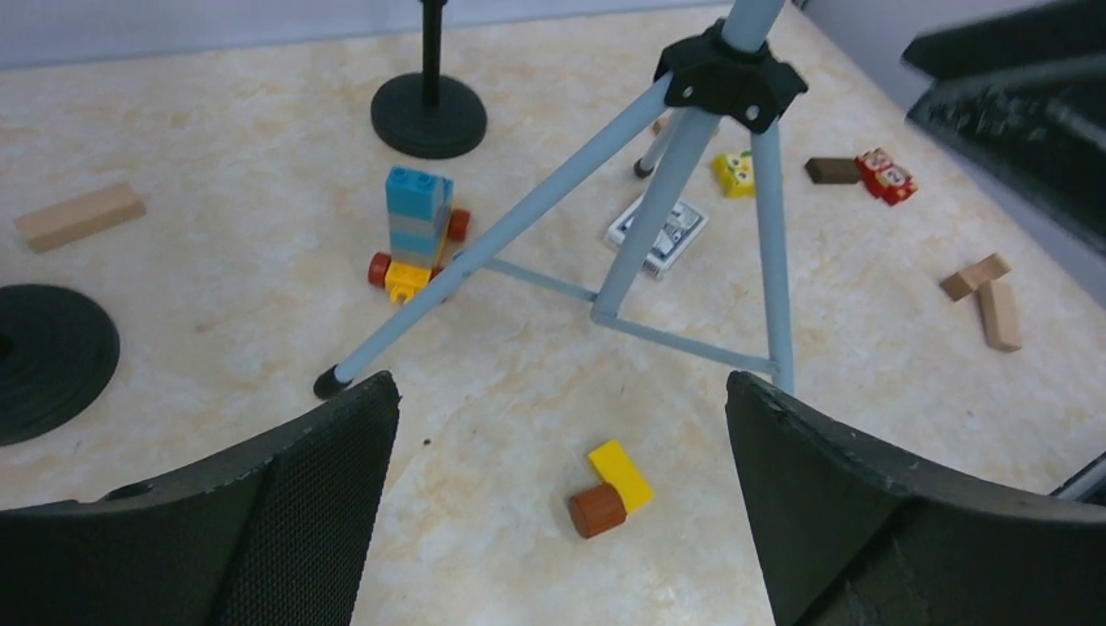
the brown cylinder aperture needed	1.4 inches
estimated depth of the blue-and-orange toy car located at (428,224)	15.6 inches
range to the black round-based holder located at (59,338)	14.3 inches
